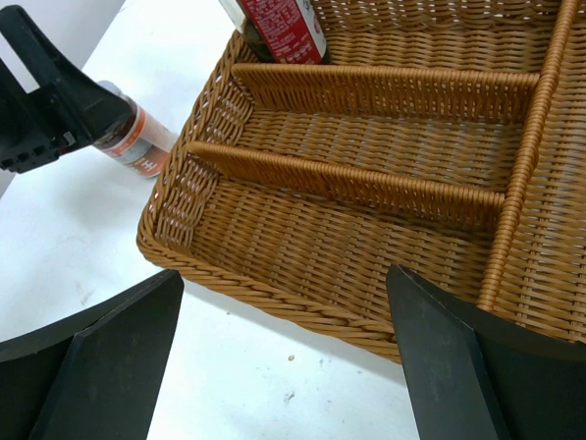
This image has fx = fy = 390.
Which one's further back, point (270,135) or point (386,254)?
point (270,135)
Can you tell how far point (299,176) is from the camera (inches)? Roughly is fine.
12
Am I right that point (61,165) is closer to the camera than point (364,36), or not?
no
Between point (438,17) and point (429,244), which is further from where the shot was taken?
point (438,17)
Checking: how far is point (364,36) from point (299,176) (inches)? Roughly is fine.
7
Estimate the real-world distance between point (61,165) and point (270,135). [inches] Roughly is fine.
13
